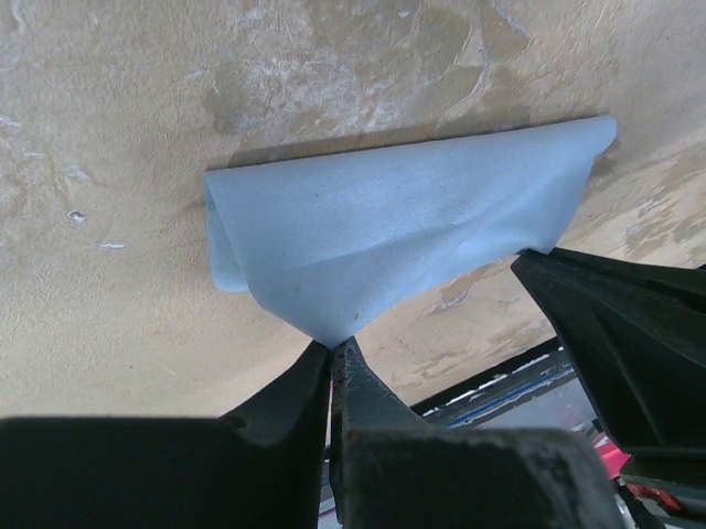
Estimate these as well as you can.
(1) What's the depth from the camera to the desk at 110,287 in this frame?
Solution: The camera is 13 cm from the desk at 110,287.
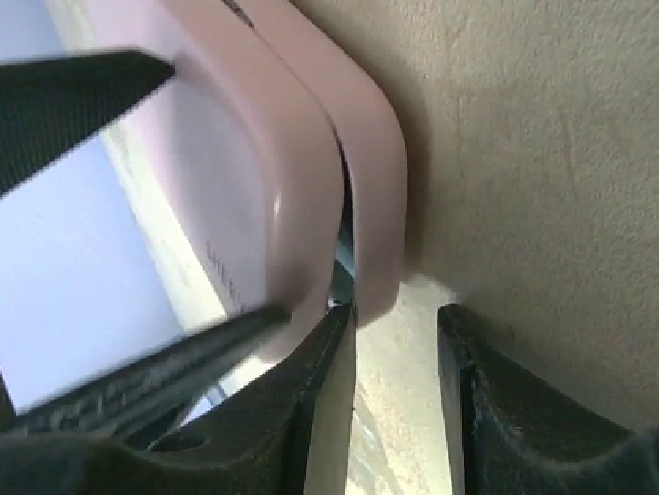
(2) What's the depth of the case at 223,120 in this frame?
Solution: The camera is 13 cm from the case at 223,120.
